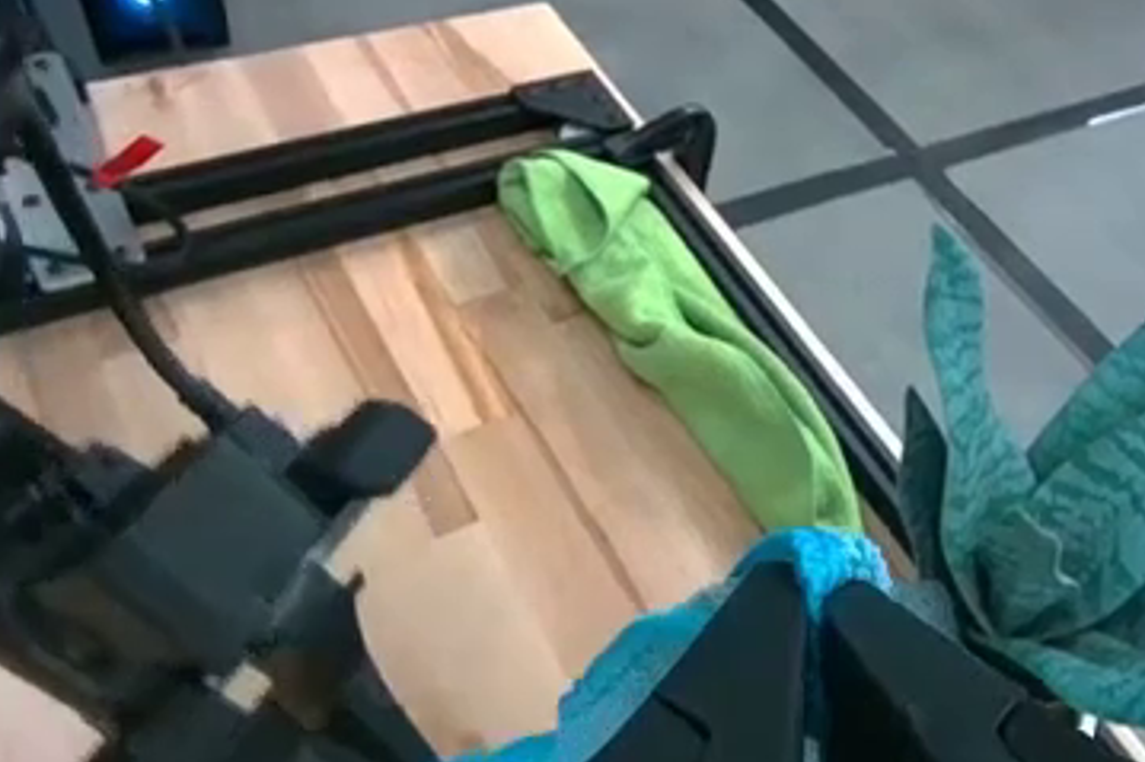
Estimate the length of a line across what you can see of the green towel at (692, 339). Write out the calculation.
Actual span ≈ 6.0 cm
Opposite edges: (645, 378), (729, 310)
Apparent span = √((729 − 645)² + (378 − 310)²) = 108 px
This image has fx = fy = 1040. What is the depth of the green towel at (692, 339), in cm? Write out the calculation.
Distance = focal length × actual span ÷ apparent span = 1040 × 6.0 ÷ 108 = 57.8 cm
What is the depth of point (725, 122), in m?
2.149
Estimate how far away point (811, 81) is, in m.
2.280
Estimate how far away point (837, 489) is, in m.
0.516
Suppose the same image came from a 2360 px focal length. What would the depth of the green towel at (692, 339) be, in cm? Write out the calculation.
Distance = focal length × actual span ÷ apparent span = 2360 × 6.0 ÷ 108 = 131.1 cm
